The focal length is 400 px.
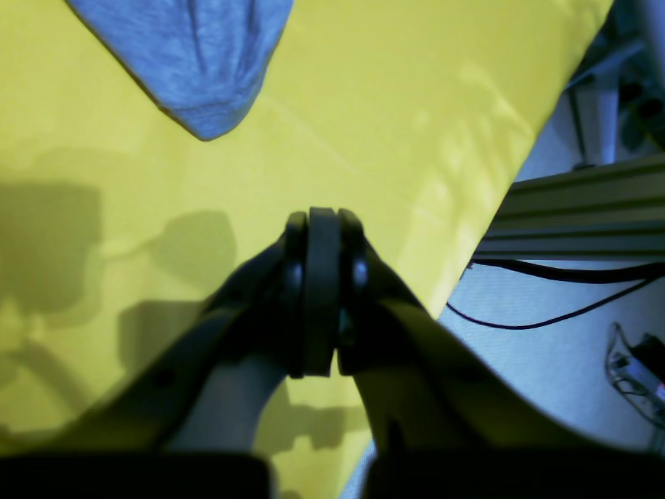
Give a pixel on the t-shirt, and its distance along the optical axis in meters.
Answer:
(199, 49), 0.187 meters

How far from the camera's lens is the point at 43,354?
0.561 feet

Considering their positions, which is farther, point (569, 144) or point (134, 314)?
point (569, 144)

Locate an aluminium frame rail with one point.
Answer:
(627, 209)

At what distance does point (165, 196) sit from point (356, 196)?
0.104 meters

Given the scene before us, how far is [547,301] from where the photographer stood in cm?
125.4

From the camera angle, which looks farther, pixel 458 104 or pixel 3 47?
pixel 458 104

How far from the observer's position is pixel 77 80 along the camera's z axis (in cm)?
17.4

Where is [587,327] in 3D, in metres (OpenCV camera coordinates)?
(0.825, 0.253, 1.306)

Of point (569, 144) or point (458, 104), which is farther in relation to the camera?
point (569, 144)

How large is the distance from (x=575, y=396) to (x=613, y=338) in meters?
0.240

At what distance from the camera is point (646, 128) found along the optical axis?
1.488 m

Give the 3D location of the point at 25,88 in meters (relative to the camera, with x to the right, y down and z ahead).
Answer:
(-0.134, -0.070, 0.166)

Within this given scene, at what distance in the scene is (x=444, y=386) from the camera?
6.2 cm

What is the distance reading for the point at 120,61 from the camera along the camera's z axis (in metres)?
0.178

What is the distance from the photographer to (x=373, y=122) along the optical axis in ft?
0.773

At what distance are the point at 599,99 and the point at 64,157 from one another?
1.596 meters

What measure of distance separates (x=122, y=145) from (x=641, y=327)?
5.623ft

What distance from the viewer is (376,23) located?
23.6 cm
